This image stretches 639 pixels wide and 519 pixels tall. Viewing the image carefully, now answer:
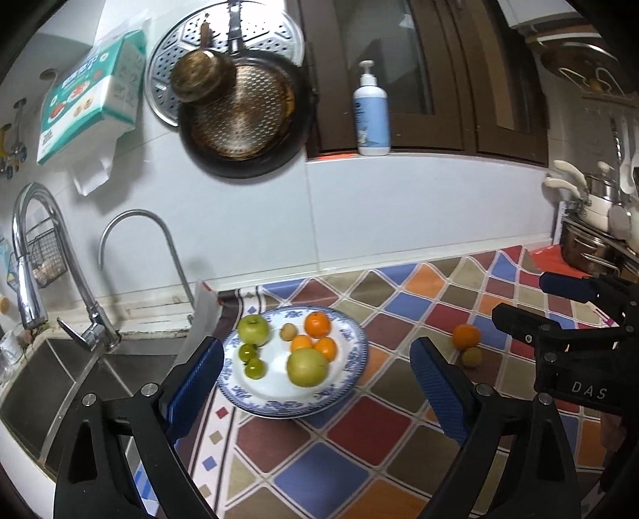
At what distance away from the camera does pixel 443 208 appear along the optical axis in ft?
1.43

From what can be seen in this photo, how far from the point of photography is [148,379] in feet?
1.06

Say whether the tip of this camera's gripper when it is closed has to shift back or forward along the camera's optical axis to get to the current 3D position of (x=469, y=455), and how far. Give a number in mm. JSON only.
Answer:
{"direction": "back", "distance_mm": 91}

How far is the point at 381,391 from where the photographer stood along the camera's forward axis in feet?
0.86

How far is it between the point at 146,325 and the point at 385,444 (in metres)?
0.51

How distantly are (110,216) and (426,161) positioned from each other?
64.6 cm

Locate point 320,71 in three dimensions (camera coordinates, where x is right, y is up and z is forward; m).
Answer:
(0.007, 0.388, 0.359)

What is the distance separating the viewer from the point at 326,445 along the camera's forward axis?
0.679ft

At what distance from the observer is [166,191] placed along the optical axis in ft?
1.22

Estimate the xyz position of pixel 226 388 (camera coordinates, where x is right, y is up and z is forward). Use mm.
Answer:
(-115, -150, 273)

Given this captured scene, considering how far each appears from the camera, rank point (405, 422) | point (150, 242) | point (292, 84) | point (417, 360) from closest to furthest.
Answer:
point (417, 360) → point (405, 422) → point (292, 84) → point (150, 242)

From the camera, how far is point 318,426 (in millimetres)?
230

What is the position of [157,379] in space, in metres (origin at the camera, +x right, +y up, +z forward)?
(-0.272, -0.184, 0.326)

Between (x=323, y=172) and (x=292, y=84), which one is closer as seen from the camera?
(x=292, y=84)

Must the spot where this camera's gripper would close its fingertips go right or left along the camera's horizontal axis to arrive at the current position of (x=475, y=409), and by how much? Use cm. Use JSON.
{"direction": "right", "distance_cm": 5.2}

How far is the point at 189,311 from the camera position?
1.510 feet

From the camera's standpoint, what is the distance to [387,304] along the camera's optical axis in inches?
16.54

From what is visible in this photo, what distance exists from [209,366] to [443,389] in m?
0.09

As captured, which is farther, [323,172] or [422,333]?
[323,172]

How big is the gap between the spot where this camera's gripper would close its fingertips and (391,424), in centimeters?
17.7

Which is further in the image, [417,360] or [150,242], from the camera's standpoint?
[150,242]

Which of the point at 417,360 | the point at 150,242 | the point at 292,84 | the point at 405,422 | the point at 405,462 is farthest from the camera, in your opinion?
the point at 150,242

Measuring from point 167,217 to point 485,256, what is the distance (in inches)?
26.13

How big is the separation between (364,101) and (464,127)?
0.27 m

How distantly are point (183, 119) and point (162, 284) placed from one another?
33.4cm

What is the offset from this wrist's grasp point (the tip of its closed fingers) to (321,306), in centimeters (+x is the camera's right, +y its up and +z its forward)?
(0.9, -2.8, 30.9)

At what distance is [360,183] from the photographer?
15.90 inches
